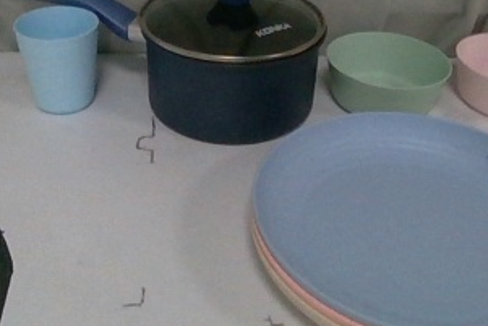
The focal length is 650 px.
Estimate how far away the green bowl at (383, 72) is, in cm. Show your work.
Real span ≈ 11.3 cm
Edge pixels: (329, 71), (449, 74)
Span in pixels = √((449 - 329)² + (74 - 71)²) = 120 px
Depth = focal length × real span / span in pixels = 650 × 11.3 / 120 = 61.2 cm
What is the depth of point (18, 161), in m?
0.55
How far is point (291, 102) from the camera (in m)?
0.57
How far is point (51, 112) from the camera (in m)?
0.61
